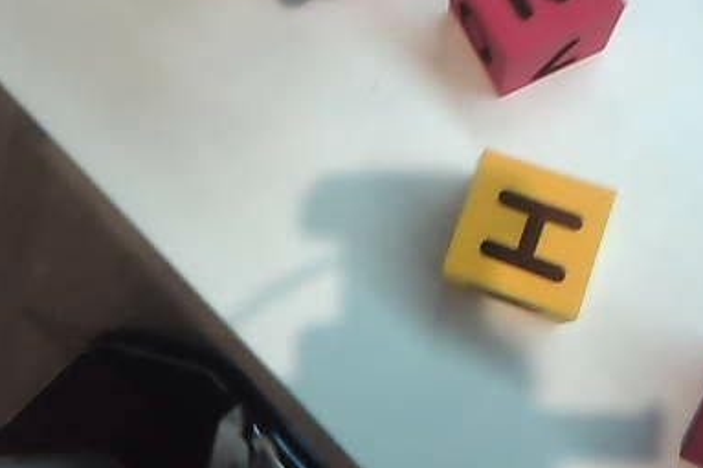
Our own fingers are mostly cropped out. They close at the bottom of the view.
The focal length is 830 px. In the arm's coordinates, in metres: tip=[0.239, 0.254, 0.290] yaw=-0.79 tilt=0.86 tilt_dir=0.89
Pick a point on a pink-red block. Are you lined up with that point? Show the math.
Pink-red block: pixel (538, 6)
Where the gripper would land if it went straight down: (390, 420)
Gap right in the picture ≈ 0.062 m
Gap up in the picture ≈ 0.155 m
Picture right, in the arm's axes = (cos(yaw), sin(yaw)) = (cos(-0.79), sin(-0.79)) = (0.704, -0.710)
Picture up, in the arm's axes = (-sin(yaw), cos(yaw)) = (0.710, 0.704)
Move = gap right × picture right + gap up × picture up = 0.062 × (0.704, -0.710) + 0.155 × (0.710, 0.704) = (0.154, 0.065) m
Target = tip + move = (0.239, 0.254) + (0.154, 0.065) = (0.393, 0.319) m
Length of the move = √(0.154² + 0.065²) = 0.167 m
Lined up (within 0.02 m)? 0.167 ≥ 0.02, so no
